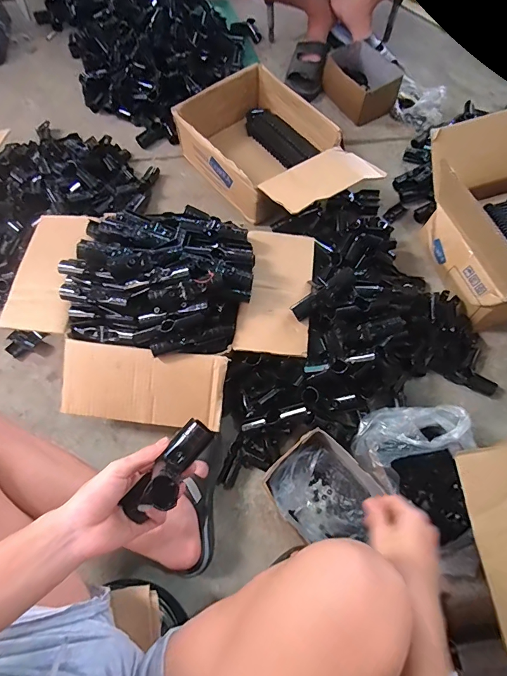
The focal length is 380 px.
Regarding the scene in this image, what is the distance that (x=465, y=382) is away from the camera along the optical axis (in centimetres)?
78.0

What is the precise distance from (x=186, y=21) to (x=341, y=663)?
146.8 centimetres

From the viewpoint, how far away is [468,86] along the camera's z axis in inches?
44.47

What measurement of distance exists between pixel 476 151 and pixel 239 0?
1.116m

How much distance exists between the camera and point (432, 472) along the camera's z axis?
72.1 centimetres

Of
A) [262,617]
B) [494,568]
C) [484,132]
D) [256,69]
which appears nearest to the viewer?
[262,617]

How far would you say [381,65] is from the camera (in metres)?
1.120

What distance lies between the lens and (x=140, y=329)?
0.687 metres

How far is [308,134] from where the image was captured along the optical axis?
97.3 cm

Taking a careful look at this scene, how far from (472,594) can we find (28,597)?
66.8cm

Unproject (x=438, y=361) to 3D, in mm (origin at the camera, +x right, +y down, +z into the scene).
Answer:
(386, 48, 801)

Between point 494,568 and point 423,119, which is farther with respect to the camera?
point 423,119

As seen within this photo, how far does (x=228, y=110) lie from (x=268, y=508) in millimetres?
987

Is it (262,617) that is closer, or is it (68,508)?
(262,617)

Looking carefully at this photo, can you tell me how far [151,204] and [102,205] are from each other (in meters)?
0.133

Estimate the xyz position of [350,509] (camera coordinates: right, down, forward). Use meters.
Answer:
(0.174, 0.306, 0.688)

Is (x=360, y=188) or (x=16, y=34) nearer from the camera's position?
(x=360, y=188)

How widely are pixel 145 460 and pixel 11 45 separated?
1.500 metres

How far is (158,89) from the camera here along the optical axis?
1.067 metres

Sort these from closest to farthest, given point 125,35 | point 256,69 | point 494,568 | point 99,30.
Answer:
1. point 494,568
2. point 256,69
3. point 125,35
4. point 99,30

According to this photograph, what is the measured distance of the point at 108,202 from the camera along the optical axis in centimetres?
91.8

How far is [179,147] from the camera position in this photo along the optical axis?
107.2 centimetres

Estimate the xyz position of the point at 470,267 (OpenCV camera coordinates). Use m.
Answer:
(0.437, -0.141, 0.774)
